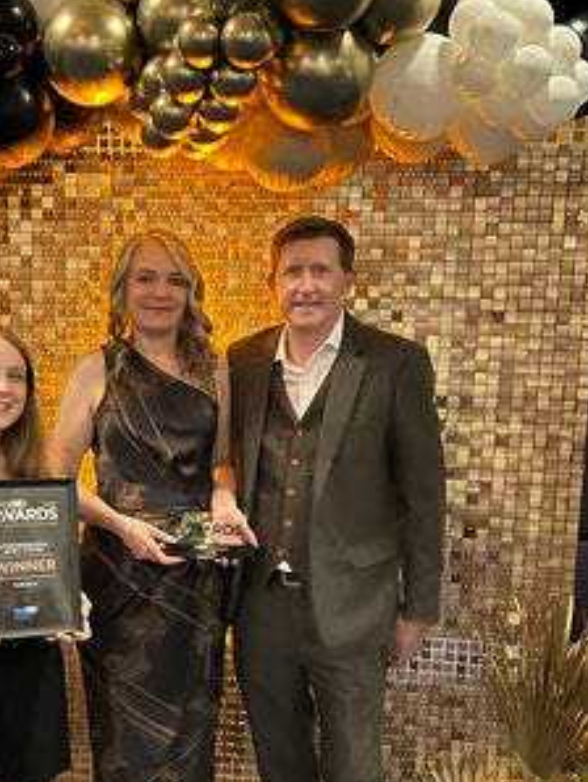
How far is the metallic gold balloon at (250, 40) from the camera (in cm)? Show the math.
Opposite edges: (219, 40), (281, 40)
True size ~ 14.5 cm
Size in pixels = 281 - 219 = 62 px
Focal length ~ 1030 px
Distance from the camera = focal length * true size / size in pixels = 1030 * 14.5 / 62 = 240.9 cm
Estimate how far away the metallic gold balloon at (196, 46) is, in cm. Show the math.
Opposite edges: (197, 16), (197, 69)
True size ~ 12.6 cm
Size in pixels = 69 - 16 = 53 px
Distance from the camera = focal length * true size / size in pixels = 1030 * 12.6 / 53 = 244.9 cm
